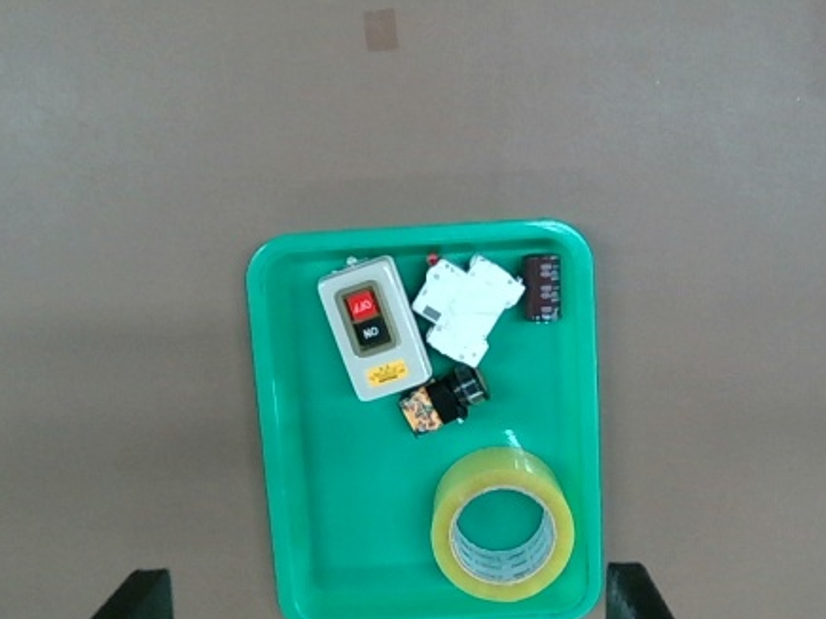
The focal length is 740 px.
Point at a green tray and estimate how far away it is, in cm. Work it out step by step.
Position in the image: (351, 479)
Edges: (261, 439), (598, 419)
Size in pixels = √((598 - 261)² + (439 - 419)²) = 338 px
True size ≈ 26.3 cm
Distance from the camera = focal length × true size / size in pixels = 740 × 26.3 / 338 = 57.6 cm
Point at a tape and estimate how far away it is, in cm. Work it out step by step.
Position in the image: (495, 574)
Edges: (502, 447), (502, 601)
Size in pixels = 601 - 447 = 154 px
True size ≈ 11.8 cm
Distance from the camera = focal length × true size / size in pixels = 740 × 11.8 / 154 = 56.7 cm
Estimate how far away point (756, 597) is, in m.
0.629
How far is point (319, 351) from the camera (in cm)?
59.2
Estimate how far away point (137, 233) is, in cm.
57.8
